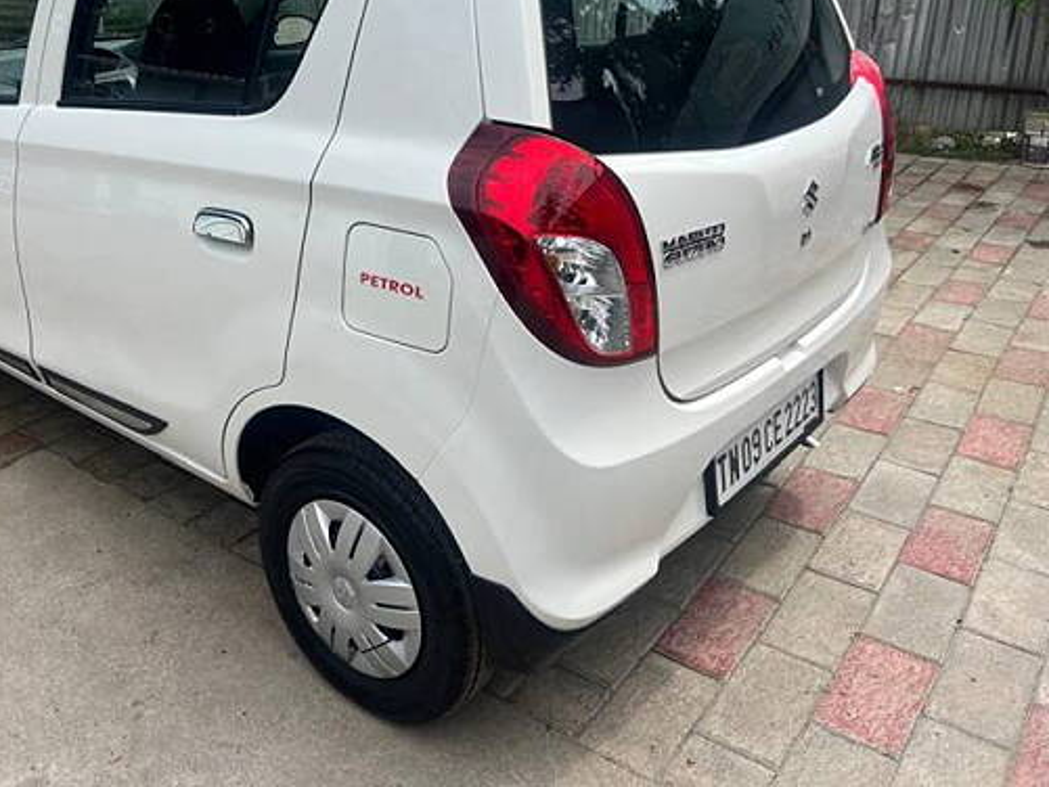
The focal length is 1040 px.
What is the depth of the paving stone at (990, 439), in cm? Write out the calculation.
Edge pixels: (964, 433), (1026, 451)
Real size ~ 20.6 cm
Size in pixels = sqrt((1026 - 964)**2 + (451 - 433)**2) = 65 px
Depth = focal length * real size / size in pixels = 1040 * 20.6 / 65 = 329.6 cm
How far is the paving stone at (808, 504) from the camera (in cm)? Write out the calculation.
Edge pixels: (779, 488), (843, 509)
Real size ~ 19.6 cm
Size in pixels = sqrt((843 - 779)**2 + (509 - 488)**2) = 67 px
Depth = focal length * real size / size in pixels = 1040 * 19.6 / 67 = 304.2 cm
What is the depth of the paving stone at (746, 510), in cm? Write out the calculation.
Edge pixels: (712, 534), (774, 486)
Real size ~ 22.3 cm
Size in pixels = sqrt((774 - 712)**2 + (534 - 486)**2) = 78 px
Depth = focal length * real size / size in pixels = 1040 * 22.3 / 78 = 297.3 cm
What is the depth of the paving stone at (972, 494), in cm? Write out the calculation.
Edge pixels: (940, 478), (1008, 498)
Real size ~ 20.7 cm
Size in pixels = sqrt((1008 - 940)**2 + (498 - 478)**2) = 71 px
Depth = focal length * real size / size in pixels = 1040 * 20.7 / 71 = 303.2 cm
